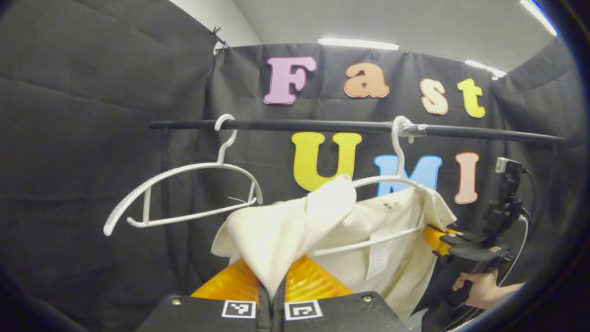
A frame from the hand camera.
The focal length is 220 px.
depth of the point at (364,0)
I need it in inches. It's about 64.8 in away.
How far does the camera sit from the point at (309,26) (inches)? It's about 95.7 in away.
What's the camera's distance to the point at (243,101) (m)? Roughly 1.151 m.
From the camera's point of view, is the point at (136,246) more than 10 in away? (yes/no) Yes.
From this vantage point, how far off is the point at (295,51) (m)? Somewhere near 1.153 m.
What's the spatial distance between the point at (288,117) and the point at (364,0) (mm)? The distance is about 2154 mm.
